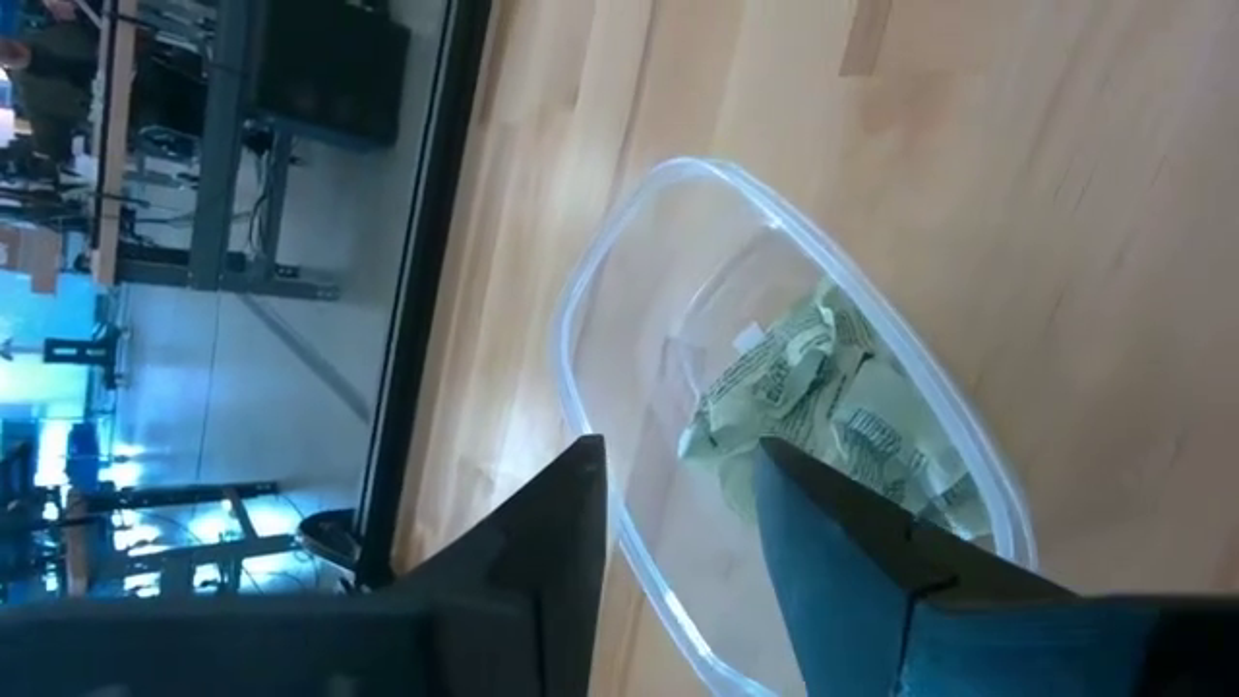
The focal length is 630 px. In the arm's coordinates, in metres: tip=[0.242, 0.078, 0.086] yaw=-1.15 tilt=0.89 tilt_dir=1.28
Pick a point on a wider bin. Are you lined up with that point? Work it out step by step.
Wider bin: pixel (707, 258)
Going straight down, the gripper lands at: (887, 465)
Offset right in the picture ≈ -0.057 m
Offset up in the picture ≈ 0.074 m
Picture right, in the arm's axes = (cos(yaw), sin(yaw)) = (cos(-1.15), sin(-1.15)) = (0.408, -0.913)
Picture up, in the arm's axes = (-sin(yaw), cos(yaw)) = (0.913, 0.408)
Move = offset right * picture right + offset up * picture up = -0.057 * (0.408, -0.913) + 0.074 * (0.913, 0.408) = (0.044, 0.082) m
New position = tip + move = (0.242, 0.078) + (0.044, 0.082) = (0.286, 0.160) m
Length of the move = sqrt(0.044^2 + 0.082^2) = 0.093 m
Lined up (within 0.02 m)? 0.093 >= 0.02, so no
